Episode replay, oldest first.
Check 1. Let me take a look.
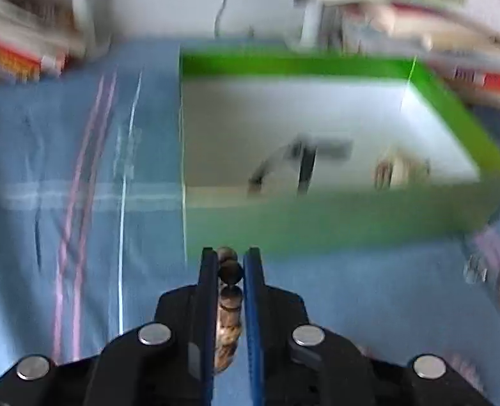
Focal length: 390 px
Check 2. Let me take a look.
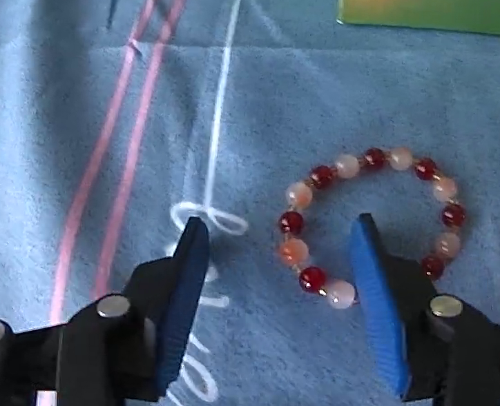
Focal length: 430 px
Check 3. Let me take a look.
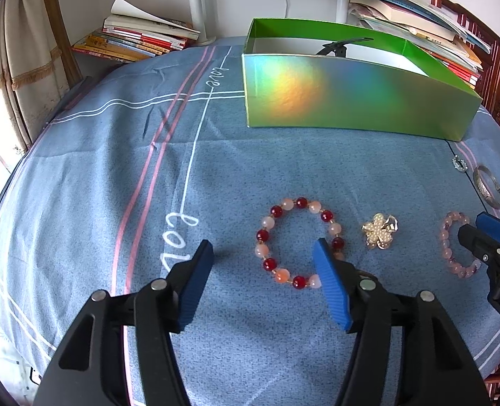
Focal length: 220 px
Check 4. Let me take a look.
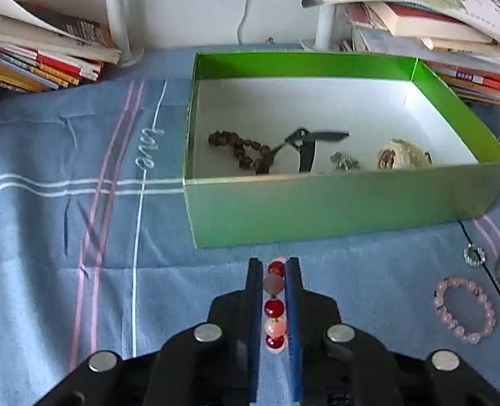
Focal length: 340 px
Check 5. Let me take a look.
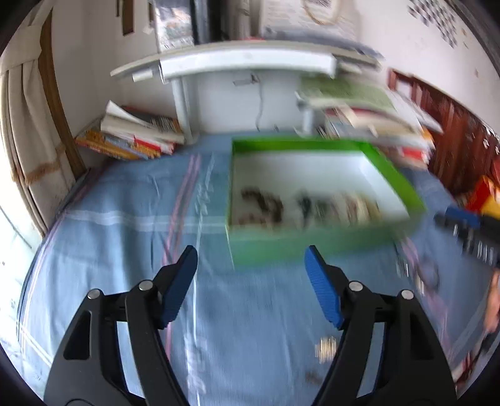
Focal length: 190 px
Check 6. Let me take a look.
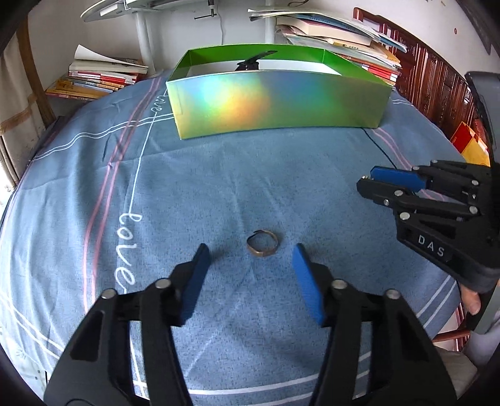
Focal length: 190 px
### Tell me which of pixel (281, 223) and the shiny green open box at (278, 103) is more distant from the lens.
the shiny green open box at (278, 103)

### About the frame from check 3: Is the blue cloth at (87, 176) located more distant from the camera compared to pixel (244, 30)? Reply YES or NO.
NO

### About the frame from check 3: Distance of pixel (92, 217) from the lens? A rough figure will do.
152 mm

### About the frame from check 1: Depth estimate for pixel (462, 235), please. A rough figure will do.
323 mm

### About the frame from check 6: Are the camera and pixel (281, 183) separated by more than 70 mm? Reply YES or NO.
YES

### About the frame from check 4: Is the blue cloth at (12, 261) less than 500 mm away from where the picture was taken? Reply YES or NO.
YES

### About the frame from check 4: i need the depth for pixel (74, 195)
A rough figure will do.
300 mm

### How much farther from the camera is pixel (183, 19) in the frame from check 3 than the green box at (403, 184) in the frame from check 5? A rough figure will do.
155 mm

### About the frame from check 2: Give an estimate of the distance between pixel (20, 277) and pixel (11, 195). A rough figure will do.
36 mm

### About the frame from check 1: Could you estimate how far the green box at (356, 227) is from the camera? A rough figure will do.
279 mm

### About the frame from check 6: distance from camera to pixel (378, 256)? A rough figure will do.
121 mm

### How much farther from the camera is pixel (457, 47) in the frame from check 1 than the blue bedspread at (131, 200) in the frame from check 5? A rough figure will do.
77 mm

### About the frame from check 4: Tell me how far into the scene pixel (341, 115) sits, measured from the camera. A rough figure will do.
377 mm

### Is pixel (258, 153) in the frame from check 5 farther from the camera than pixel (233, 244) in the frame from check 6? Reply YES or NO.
YES

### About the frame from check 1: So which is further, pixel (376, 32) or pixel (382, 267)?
pixel (376, 32)

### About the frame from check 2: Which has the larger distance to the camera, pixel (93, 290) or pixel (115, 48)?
pixel (115, 48)

